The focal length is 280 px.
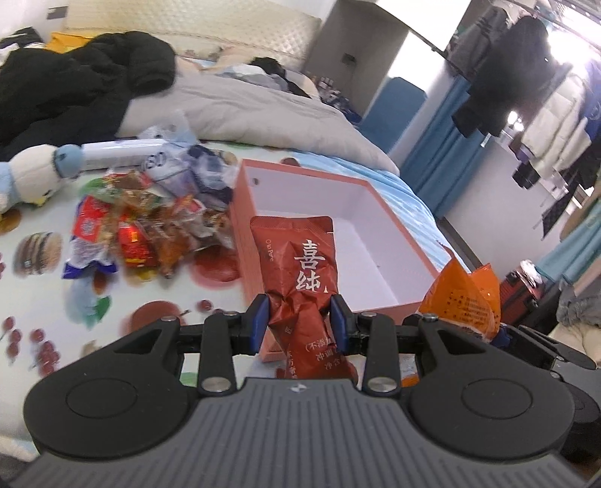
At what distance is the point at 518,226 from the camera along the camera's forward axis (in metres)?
1.73

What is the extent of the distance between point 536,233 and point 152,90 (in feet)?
8.03

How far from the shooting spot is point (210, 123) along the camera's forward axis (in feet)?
2.38

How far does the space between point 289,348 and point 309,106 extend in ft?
3.89

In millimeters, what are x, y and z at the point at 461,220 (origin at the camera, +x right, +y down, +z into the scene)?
(1440, -143, 2217)

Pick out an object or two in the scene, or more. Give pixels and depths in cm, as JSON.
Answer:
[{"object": "white tube", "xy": [120, 154], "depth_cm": 49.8}, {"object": "dark red snack packet", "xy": [301, 270], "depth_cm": 16.5}, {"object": "open orange box", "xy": [240, 210], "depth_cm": 48.0}]

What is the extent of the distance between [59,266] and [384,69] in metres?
2.13

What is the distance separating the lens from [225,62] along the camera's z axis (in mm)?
1428

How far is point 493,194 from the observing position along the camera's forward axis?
6.281 feet

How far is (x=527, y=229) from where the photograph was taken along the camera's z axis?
5.434 feet

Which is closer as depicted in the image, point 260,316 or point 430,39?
point 260,316

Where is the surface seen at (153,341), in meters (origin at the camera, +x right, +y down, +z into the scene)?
(-0.050, 0.036, 0.082)

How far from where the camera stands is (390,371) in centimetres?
6.6

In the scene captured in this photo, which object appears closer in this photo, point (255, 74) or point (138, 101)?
point (138, 101)

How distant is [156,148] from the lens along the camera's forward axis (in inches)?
20.87

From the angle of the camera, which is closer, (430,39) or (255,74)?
(255,74)

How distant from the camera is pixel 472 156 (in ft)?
6.36

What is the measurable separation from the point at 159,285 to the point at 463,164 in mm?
2377
